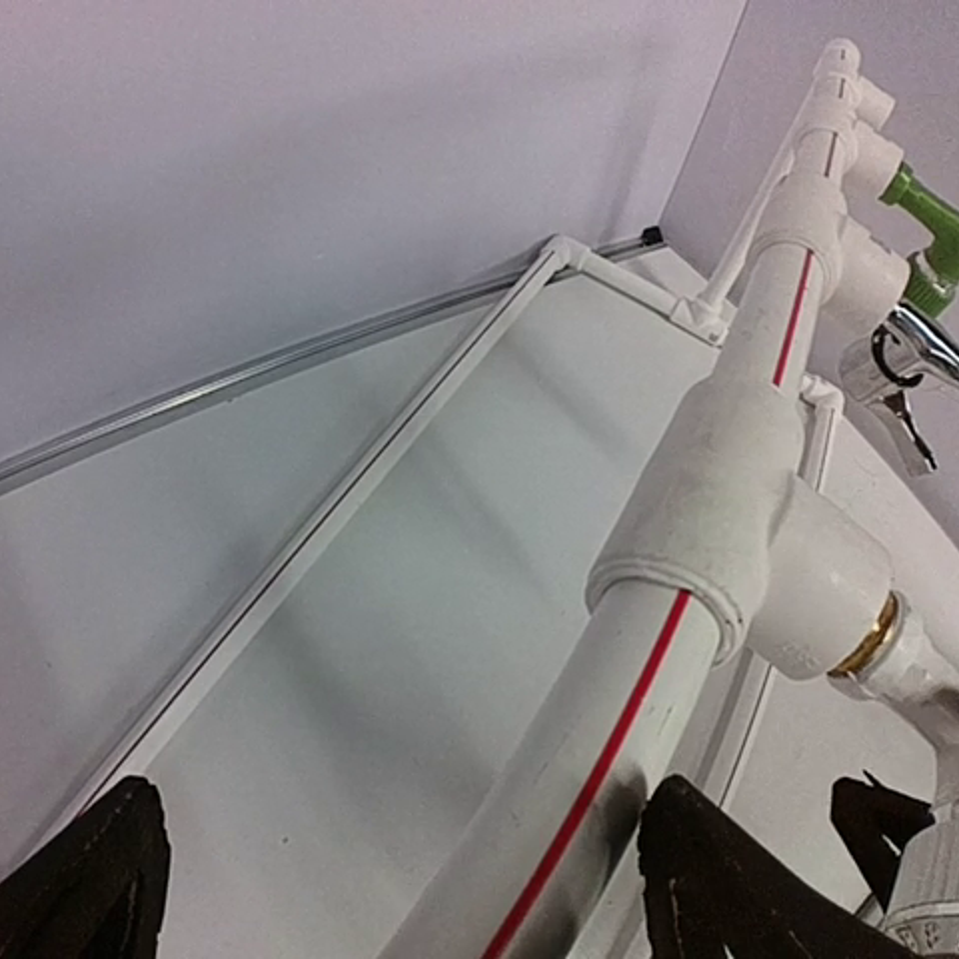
Lateral offset direction of the green faucet relative to the TCP: left or right?
right

How far away does the green faucet sit from the point where this was shot in inches?
around 11.3 inches

